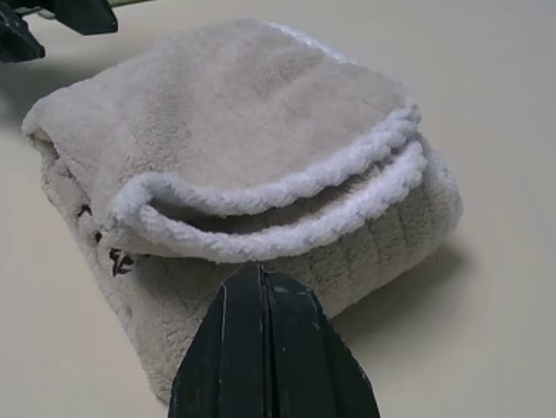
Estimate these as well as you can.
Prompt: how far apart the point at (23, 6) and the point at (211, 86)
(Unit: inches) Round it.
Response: 7 inches

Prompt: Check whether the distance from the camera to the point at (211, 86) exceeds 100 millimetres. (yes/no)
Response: Yes.

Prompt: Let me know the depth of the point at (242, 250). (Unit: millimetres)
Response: That's 152 millimetres.

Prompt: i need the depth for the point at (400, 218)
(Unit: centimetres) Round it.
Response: 18 centimetres.

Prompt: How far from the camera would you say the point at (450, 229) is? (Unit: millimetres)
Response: Somewhere near 203 millimetres.

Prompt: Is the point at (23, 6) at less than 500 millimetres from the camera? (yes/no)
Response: Yes.

